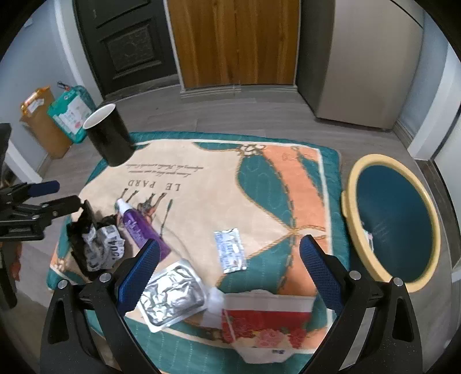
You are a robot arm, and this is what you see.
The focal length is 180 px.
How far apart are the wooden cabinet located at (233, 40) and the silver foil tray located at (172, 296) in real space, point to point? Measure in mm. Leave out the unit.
923
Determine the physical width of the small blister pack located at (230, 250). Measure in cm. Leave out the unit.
3.3
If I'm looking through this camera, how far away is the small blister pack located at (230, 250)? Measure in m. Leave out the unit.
0.214
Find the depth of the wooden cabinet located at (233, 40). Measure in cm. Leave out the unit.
59.8
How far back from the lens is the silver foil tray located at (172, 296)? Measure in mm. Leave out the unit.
175
